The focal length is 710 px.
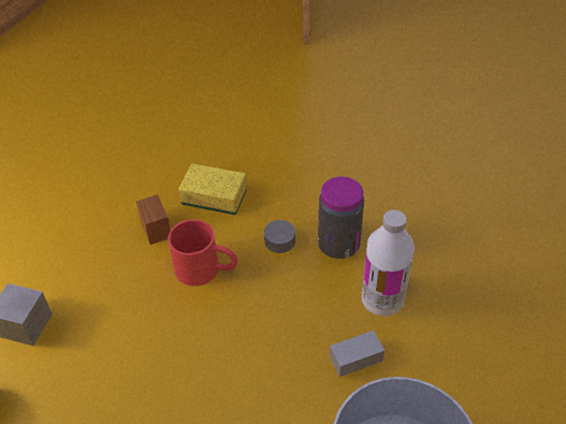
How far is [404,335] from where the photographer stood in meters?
1.045

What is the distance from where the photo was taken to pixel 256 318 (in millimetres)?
1068

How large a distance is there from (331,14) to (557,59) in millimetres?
494

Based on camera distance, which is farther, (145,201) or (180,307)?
(145,201)

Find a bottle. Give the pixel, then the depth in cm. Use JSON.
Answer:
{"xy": [388, 265], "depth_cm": 97.8}

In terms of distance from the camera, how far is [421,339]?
103.9cm

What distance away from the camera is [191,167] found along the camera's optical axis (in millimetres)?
1228

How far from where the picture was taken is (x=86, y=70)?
58.61 inches

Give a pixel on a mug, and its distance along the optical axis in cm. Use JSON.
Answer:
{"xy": [202, 261], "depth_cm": 107.0}

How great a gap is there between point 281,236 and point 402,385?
33.5 centimetres

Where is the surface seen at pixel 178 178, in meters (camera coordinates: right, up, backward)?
(-0.186, 0.059, -1.268)

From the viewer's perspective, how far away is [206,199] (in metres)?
1.195

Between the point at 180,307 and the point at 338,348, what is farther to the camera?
the point at 180,307

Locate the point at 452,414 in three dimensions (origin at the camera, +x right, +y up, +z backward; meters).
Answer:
(0.208, -0.249, -0.886)

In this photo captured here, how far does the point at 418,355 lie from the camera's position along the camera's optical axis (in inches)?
40.23

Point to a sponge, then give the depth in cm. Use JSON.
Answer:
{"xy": [213, 189], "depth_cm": 119.3}

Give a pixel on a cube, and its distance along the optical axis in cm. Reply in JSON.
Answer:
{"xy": [19, 313], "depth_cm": 100.9}

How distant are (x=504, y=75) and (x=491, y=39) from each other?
12.8cm

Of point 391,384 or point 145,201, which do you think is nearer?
point 391,384

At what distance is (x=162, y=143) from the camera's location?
1.332m

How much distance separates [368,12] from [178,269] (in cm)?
83.2
